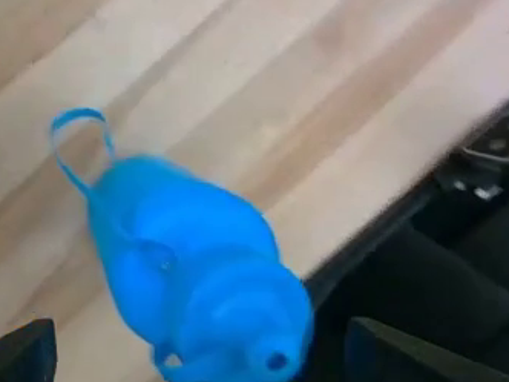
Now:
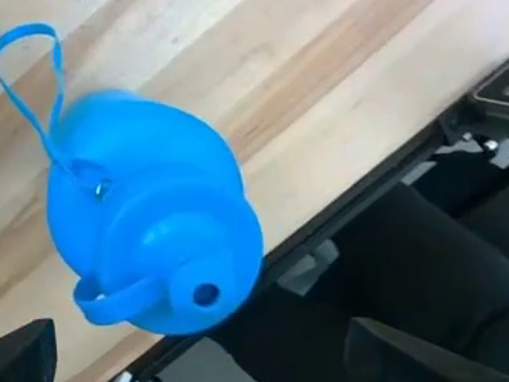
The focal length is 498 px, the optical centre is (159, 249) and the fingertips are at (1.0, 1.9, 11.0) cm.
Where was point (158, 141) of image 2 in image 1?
[209, 223]
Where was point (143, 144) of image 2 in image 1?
[200, 225]
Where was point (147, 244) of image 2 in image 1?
[218, 319]
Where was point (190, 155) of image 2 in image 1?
[238, 236]
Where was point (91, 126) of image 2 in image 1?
[144, 202]
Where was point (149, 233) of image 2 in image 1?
[219, 310]
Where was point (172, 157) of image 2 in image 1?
[228, 237]
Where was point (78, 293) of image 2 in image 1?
[156, 359]
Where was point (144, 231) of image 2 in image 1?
[215, 308]
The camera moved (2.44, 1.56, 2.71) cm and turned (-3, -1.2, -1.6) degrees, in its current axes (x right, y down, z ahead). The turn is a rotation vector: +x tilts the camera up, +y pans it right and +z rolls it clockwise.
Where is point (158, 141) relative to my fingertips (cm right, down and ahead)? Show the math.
In image 1: (209, 223)
Lens distortion: small
Corrected for the turn = (209, 223) rotated by (3, 1.2, 1.6) degrees = (221, 198)
Shift in x = 221 - 158 = 63 px
Pixels from centre = 221 - 159 = 62 px
Depth = (focal length · move right - pixels from centre · move ahead) / shift = (498 · 2.44 - 62 · 2.71) / 63 = (1215.12 - 168.02) / 63 = 1047.1 / 63 = 16.6 cm
Right of the camera = (x - centre x) · depth / focal length = (158 - 159) · 16.6 / 498 = 0.0 cm
Down from the camera = (y - centre y) · depth / focal length = (141 - 249) · 16.6 / 498 = -3.6 cm
From the fingertips = (right, down, depth) - fingertips = (0.0, -3.6, 16.6) - (1.0, 1.9, 11.0) = (-1.0, -5.5, 5.6) cm
Between the fingers? no
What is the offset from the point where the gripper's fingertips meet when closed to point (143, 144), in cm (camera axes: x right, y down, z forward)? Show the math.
In image 1: (200, 225)
Lens distortion: small
Corrected for the turn = (200, 225) rotated by (3, 1.2, 1.6) degrees = (212, 200)
Shift in x = 212 - 143 = 69 px
Pixels from centre = 212 - 159 = 53 px
Depth = (focal length · move right - pixels from centre · move ahead) / shift = (498 · 2.44 - 53 · 2.71) / 69 = (1215.12 - 143.63) / 69 = 1071.49 / 69 = 15.5 cm
Right of the camera = (x - centre x) · depth / focal length = (143 - 159) · 15.5 / 498 = -0.5 cm
Down from the camera = (y - centre y) · depth / focal length = (144 - 249) · 15.5 / 498 = -3.3 cm
From the fingertips = (right, down, depth) - fingertips = (-0.5, -3.3, 15.5) - (1.0, 1.9, 11.0) = (-1.5, -5.2, 4.5) cm
Between the fingers? no
